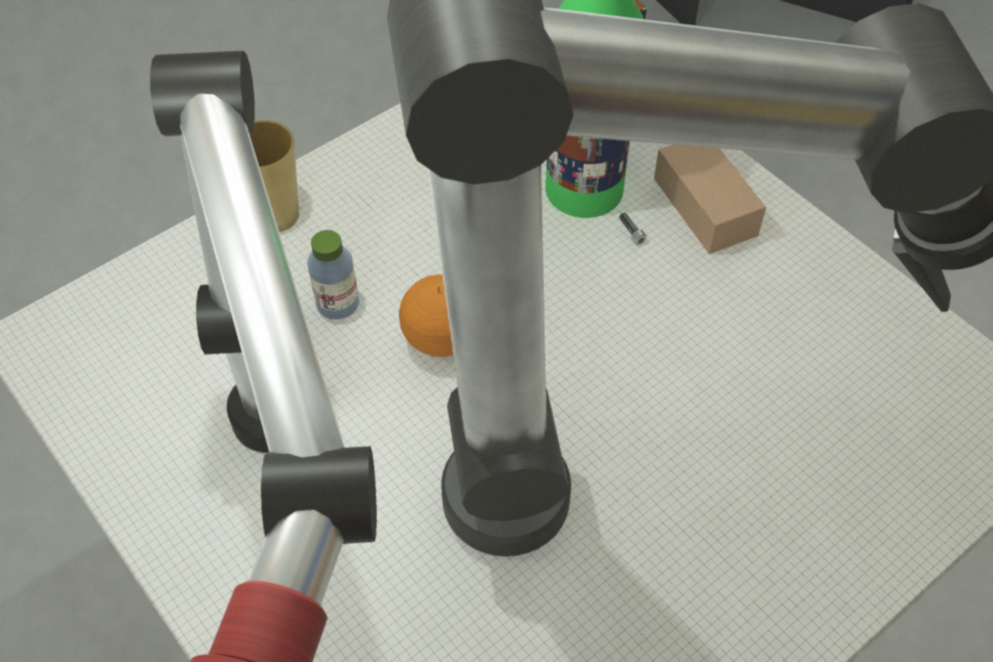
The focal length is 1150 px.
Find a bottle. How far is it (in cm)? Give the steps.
Pixel: (332, 276)
Opposite edges: (310, 278), (354, 270)
Apparent size = sqrt((354 - 310)^2 + (278 - 270)^2) = 45 px
Actual size: about 4.3 cm
Depth = focal length * actual size / apparent size = 1150 * 4.3 / 45 = 109.9 cm
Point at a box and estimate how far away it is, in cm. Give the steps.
Pixel: (709, 195)
Opposite edges: (680, 213), (737, 171)
Apparent size = sqrt((737 - 680)^2 + (213 - 171)^2) = 71 px
Actual size: about 7.5 cm
Depth = focal length * actual size / apparent size = 1150 * 7.5 / 71 = 121.5 cm
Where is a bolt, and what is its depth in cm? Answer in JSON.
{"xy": [633, 229], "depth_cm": 123.8}
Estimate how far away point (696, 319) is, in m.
1.182
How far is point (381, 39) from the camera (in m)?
2.390
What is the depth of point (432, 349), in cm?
111.6
